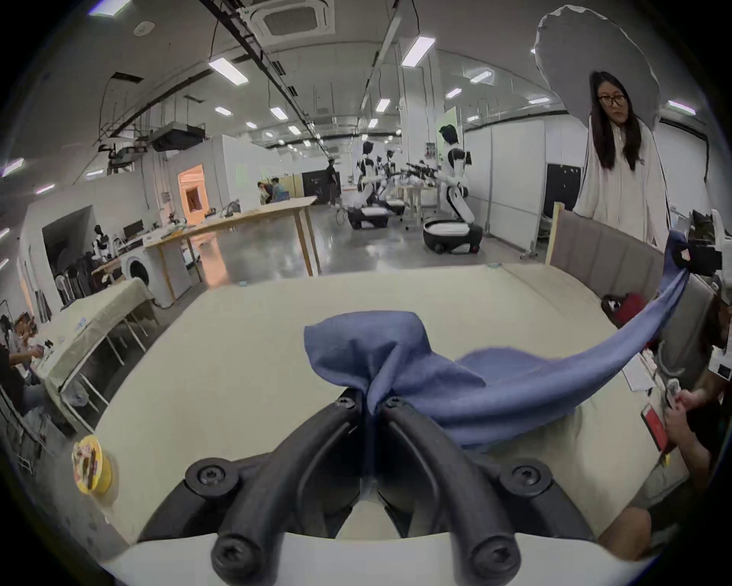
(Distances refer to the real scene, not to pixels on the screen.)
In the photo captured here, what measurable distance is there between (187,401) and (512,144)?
369.9 cm

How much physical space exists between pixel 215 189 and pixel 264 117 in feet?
9.62

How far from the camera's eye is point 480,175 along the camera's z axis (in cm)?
289.9

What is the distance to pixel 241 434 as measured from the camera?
0.34 meters

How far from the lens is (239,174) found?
5513 millimetres

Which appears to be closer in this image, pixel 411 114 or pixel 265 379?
pixel 265 379

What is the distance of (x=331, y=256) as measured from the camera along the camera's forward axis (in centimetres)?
270.7

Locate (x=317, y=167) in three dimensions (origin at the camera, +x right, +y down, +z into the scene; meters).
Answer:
(-1.669, -4.346, 6.522)

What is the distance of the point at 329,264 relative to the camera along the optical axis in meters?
2.45

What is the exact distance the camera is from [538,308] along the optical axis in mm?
649

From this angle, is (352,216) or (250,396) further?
(352,216)

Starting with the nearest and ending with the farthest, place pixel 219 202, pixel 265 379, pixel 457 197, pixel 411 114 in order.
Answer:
1. pixel 265 379
2. pixel 457 197
3. pixel 411 114
4. pixel 219 202

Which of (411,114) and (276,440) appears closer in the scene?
(276,440)

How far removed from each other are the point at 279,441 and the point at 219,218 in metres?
1.99

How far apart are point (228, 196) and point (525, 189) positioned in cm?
715.3

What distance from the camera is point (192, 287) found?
2.19 m

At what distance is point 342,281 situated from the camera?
3.112ft

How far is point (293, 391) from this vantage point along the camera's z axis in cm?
45.3

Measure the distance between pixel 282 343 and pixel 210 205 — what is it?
717.0cm

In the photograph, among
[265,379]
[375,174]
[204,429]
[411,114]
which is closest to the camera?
[204,429]

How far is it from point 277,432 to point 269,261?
2.81 m

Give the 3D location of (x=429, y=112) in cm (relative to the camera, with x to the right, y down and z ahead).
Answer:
(162.0, -463.3, 410.5)

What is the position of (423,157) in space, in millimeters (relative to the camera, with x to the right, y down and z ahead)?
(1467, -3480, 4723)
